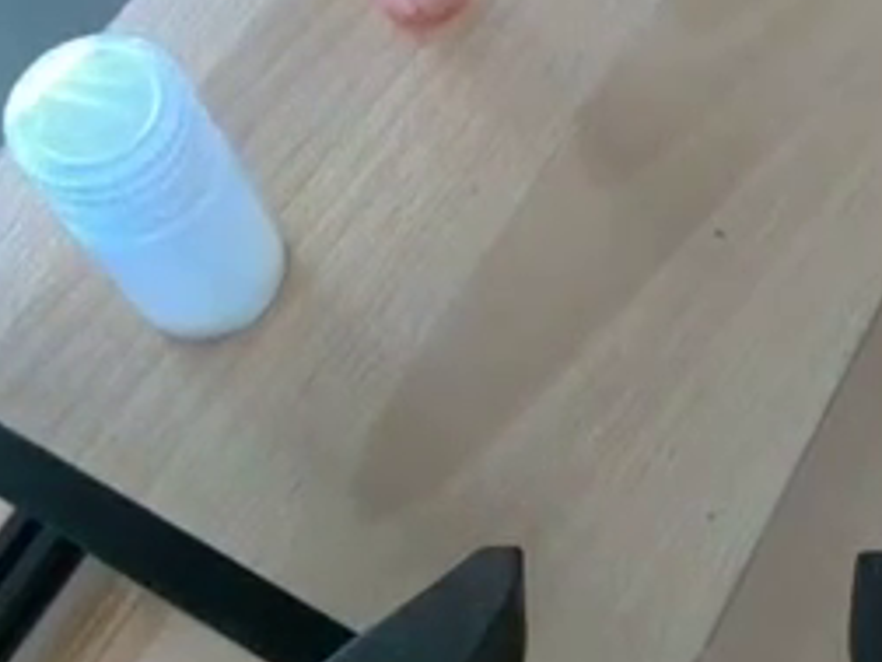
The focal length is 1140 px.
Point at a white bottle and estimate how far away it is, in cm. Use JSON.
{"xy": [120, 148], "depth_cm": 19.4}
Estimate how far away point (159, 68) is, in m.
0.197
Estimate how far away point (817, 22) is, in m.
0.263
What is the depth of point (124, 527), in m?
0.221
